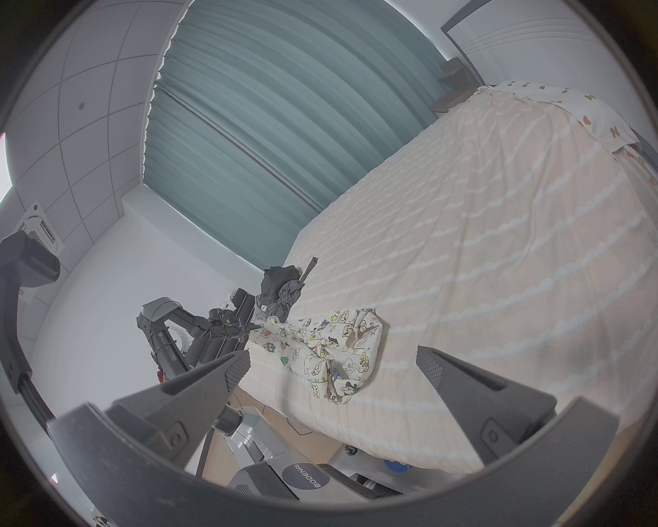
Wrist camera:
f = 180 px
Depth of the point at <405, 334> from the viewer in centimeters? 34.1
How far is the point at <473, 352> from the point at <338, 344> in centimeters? 30.9
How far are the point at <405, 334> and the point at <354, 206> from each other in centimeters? 84.9
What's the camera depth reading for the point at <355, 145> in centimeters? 133.7
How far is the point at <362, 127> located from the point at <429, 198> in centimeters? 113.1
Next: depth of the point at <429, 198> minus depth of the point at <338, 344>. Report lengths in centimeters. 8.1
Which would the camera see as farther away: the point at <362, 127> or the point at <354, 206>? point at <362, 127>
